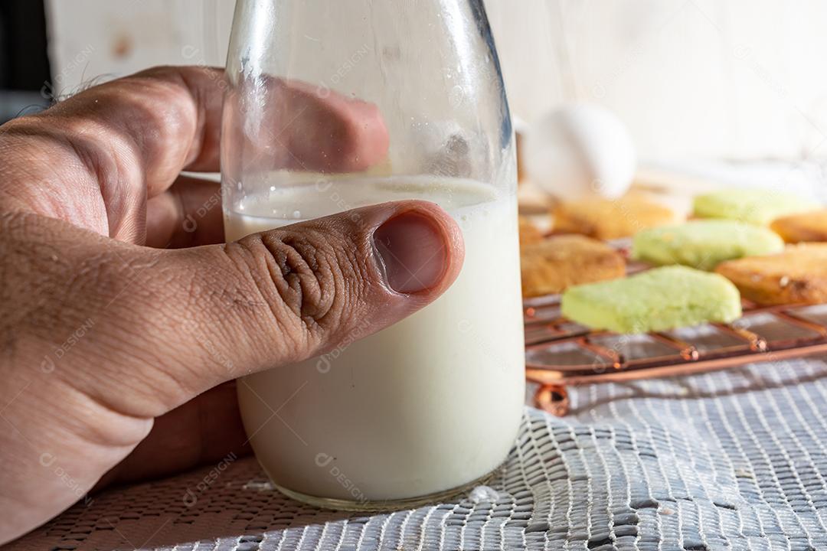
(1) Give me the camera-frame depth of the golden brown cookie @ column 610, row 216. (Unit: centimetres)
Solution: Roughly 61.0 cm from the viewpoint.
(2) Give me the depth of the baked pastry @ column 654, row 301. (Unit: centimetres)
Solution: Roughly 45.4 cm from the viewpoint.
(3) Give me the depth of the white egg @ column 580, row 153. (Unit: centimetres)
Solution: Roughly 64.6 cm from the viewpoint.
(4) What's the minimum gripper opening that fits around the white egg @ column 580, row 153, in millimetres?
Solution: 44 mm, roughly.
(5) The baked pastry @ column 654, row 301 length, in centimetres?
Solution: That's around 5.6 cm.
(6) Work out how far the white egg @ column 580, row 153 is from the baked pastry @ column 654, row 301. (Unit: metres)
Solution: ~0.202 m
